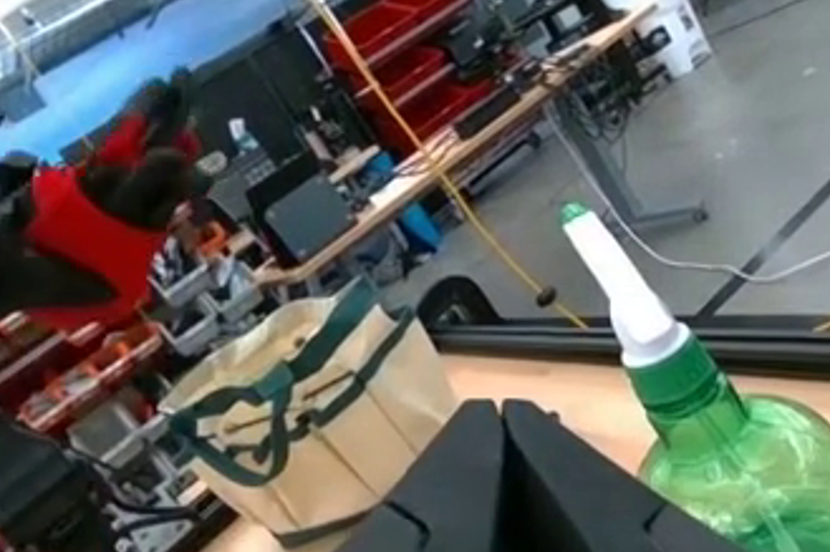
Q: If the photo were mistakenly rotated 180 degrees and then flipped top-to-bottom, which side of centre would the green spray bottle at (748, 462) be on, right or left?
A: Left.
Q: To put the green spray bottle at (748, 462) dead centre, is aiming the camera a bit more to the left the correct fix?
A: No.
